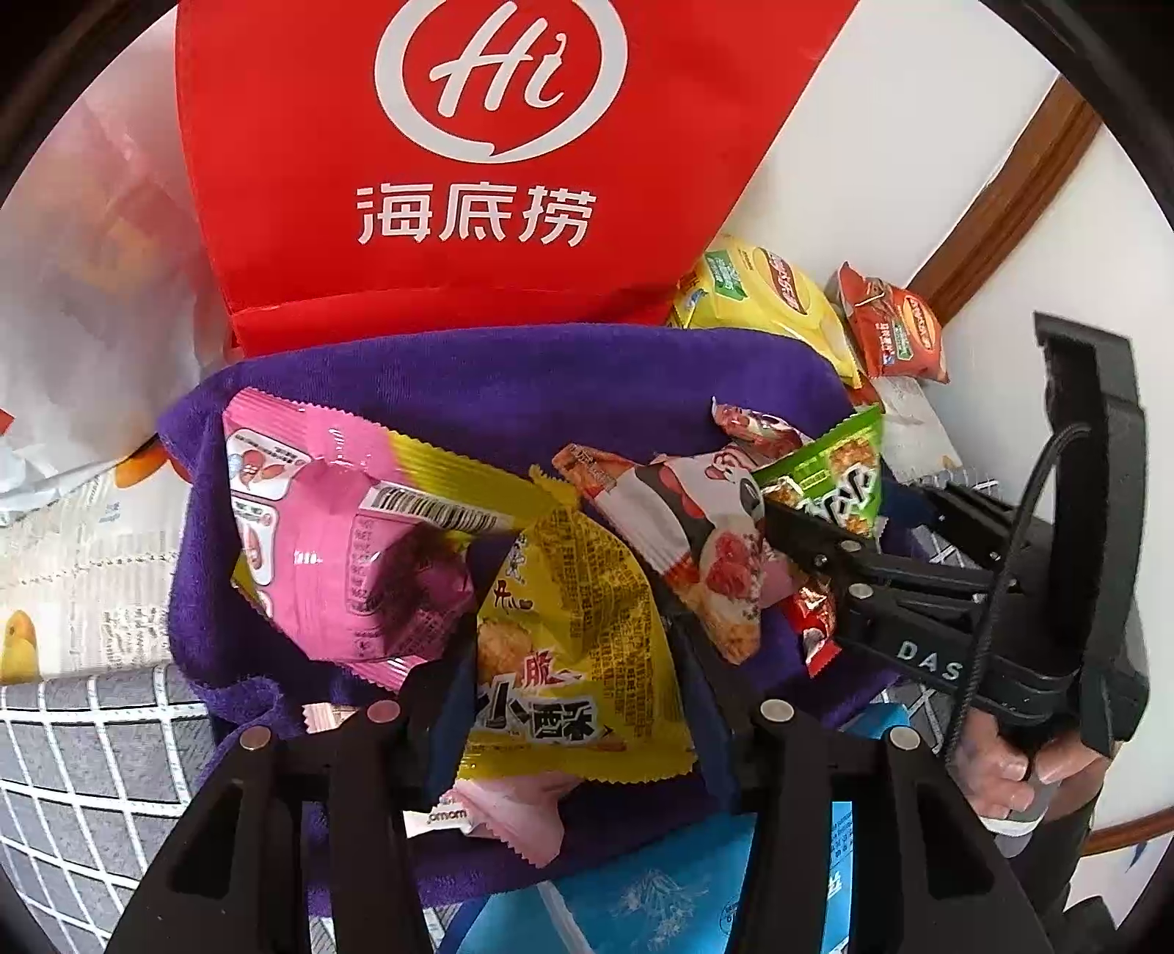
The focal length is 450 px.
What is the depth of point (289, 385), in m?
0.16
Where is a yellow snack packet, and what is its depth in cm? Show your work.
Location: (577, 680)
Edge pixels: (478, 642), (667, 646)
Span in pixels = sqrt((667 - 478)**2 + (646 - 642)**2) = 189 px
Real span ~ 4.4 cm
Distance from the camera = focal length * real span / span in pixels = 450 * 4.4 / 189 = 10.5 cm
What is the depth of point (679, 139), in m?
0.13
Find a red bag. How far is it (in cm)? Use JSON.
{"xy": [393, 164], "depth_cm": 11.5}
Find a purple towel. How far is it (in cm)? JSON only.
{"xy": [495, 395], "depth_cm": 20.1}
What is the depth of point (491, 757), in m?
0.11
